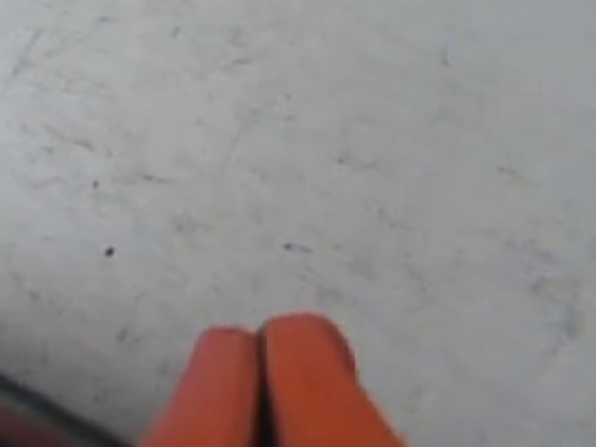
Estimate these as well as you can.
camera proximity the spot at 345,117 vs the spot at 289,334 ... the spot at 289,334
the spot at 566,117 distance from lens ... 8.3 inches
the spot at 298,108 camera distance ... 8.7 inches
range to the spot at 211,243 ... 8.6 inches
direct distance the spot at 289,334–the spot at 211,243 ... 4.2 inches
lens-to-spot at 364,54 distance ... 8.6 inches
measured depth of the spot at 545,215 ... 8.2 inches
